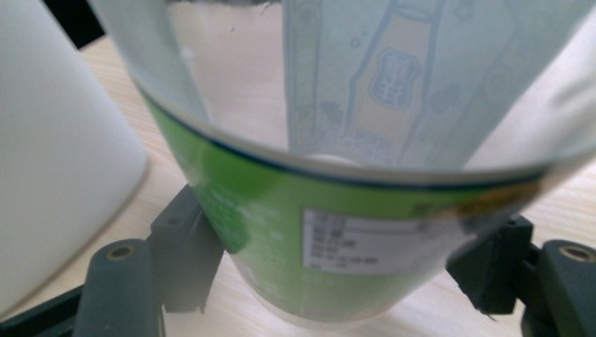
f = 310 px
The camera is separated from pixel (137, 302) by 2.0 inches.
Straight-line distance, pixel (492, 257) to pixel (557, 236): 5.3 inches.
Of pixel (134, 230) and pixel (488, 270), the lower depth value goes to pixel (488, 270).
